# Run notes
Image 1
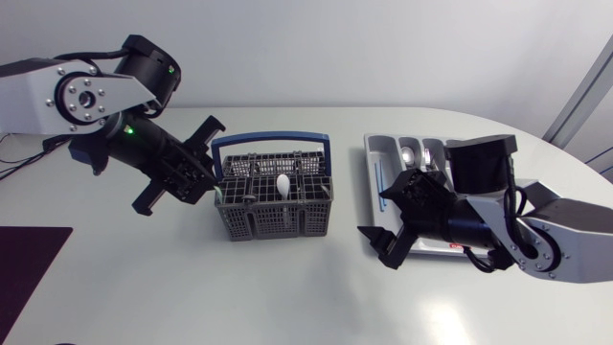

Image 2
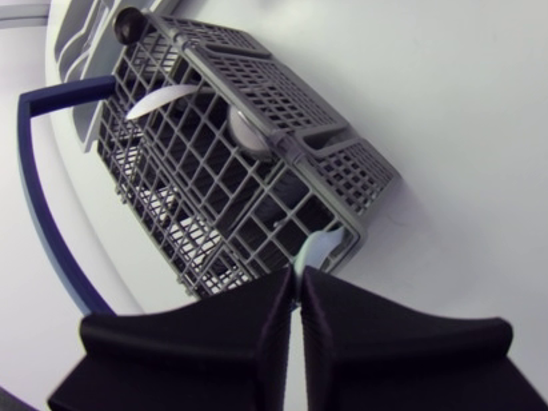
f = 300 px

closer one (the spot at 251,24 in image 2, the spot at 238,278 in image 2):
The spot at 238,278 in image 2.
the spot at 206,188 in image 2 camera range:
0.187 metres.
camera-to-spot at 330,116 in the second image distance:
0.222 metres.
